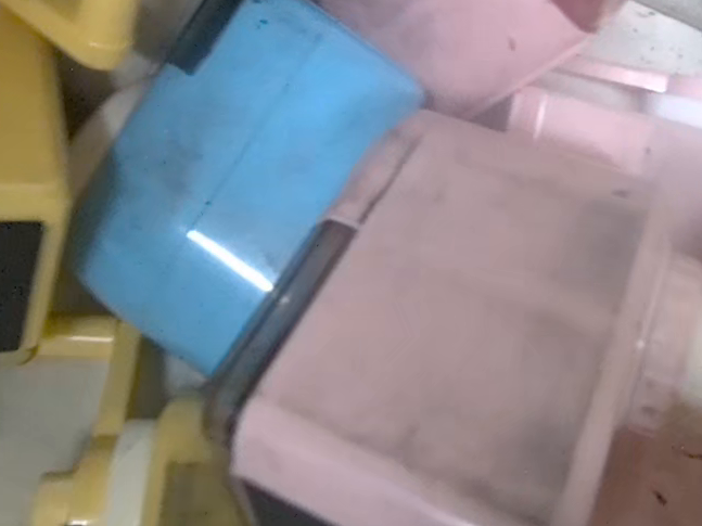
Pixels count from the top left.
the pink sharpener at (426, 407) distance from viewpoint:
10.8 centimeters
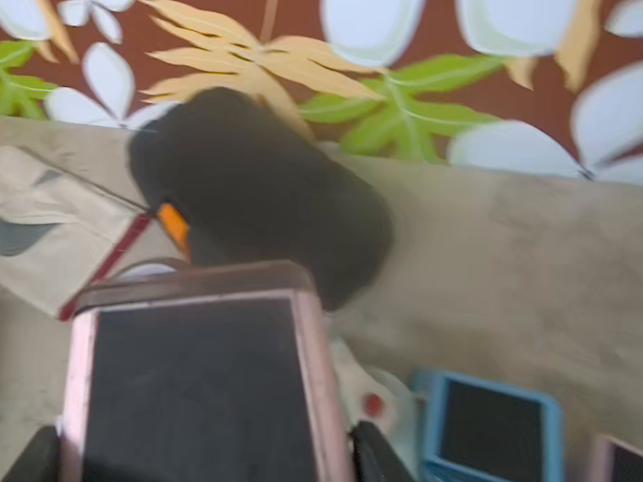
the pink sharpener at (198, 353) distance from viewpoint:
9.4 centimeters
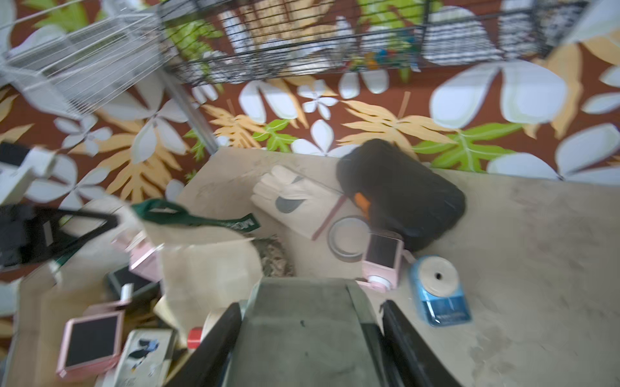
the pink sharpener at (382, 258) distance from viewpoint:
32.6 centimeters
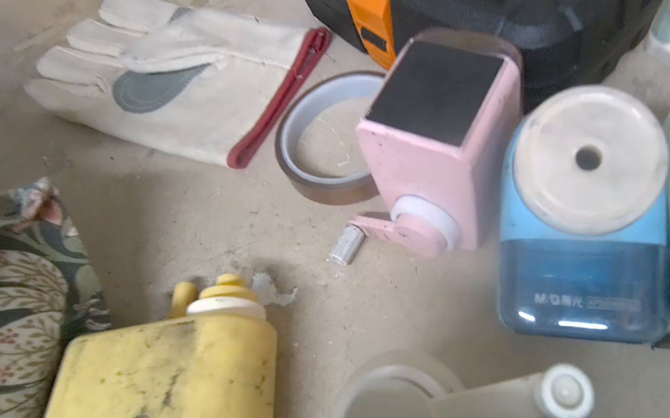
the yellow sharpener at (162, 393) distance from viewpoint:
16.9 centimeters
